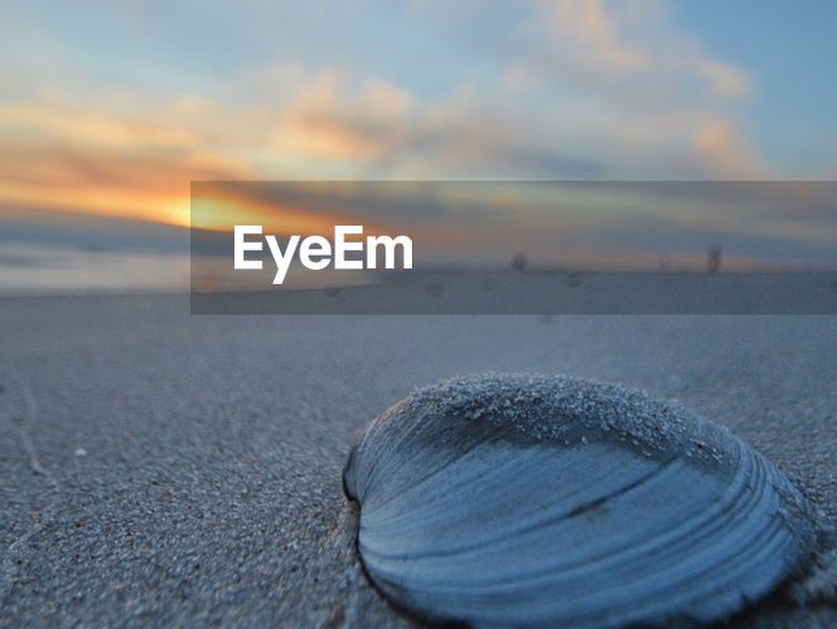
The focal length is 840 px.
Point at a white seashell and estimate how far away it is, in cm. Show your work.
Pixel: (569, 510)
Edge pixels: (343, 484), (811, 533)
Span in pixels = √((811 − 343)² + (533 − 484)²) = 471 px
Real span ≈ 8.5 cm
Depth = focal length × real span ÷ span in pixels = 840 × 8.5 ÷ 471 = 15.2 cm
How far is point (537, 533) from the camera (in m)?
0.148
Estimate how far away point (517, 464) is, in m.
0.154
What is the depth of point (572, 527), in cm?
14.7
